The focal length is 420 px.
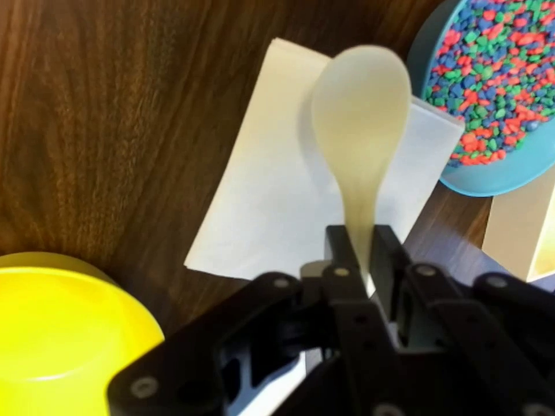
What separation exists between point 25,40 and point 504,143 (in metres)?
0.354

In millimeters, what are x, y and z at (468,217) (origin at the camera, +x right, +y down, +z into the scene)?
(200, 10, 443)

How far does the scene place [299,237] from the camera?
0.231 metres

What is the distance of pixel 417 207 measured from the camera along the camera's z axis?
25.1 centimetres

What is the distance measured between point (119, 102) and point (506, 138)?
0.303m

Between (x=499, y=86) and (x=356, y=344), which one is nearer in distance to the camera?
(x=356, y=344)

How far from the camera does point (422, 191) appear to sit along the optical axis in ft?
0.810

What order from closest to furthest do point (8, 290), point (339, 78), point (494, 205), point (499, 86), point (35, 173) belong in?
point (339, 78)
point (35, 173)
point (8, 290)
point (499, 86)
point (494, 205)

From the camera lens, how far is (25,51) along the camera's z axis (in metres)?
0.245

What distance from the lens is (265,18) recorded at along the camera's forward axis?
28.1 cm

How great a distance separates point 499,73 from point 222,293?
0.288m

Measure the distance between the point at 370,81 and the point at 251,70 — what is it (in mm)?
146

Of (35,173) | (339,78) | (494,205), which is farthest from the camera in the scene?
(494,205)

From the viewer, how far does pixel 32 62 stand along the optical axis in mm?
248

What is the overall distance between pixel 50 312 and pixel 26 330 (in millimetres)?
22

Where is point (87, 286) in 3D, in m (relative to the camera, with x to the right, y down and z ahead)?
(-0.142, 0.059, 0.318)

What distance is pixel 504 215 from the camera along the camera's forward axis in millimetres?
430

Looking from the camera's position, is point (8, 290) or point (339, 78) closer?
point (339, 78)

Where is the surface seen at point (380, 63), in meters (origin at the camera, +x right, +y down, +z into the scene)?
(0.040, -0.056, 0.164)

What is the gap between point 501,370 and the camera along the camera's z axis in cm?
7.9

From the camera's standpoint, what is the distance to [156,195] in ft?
1.023

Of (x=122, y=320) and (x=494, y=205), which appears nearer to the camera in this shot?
(x=122, y=320)

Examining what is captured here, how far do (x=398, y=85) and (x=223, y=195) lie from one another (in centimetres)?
9.0
